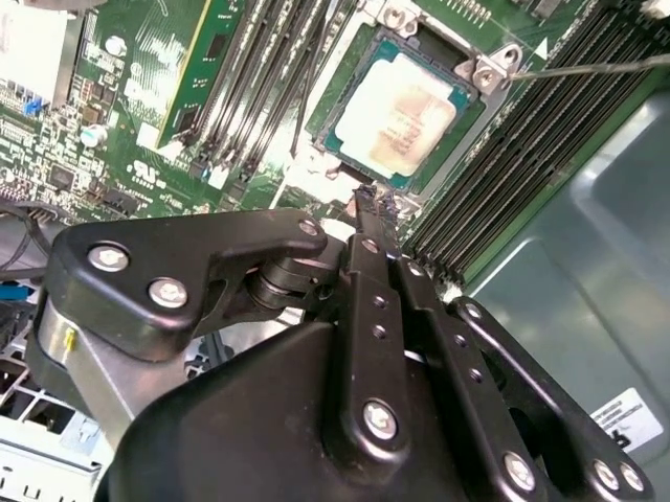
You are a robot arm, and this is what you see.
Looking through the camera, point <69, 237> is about 7 cm away.
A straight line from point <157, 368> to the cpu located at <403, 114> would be 15 cm long.
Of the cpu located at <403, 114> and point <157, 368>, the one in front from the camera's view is point <157, 368>.
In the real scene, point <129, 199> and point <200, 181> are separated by 4 cm, point to point.
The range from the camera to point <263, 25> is 17 cm.
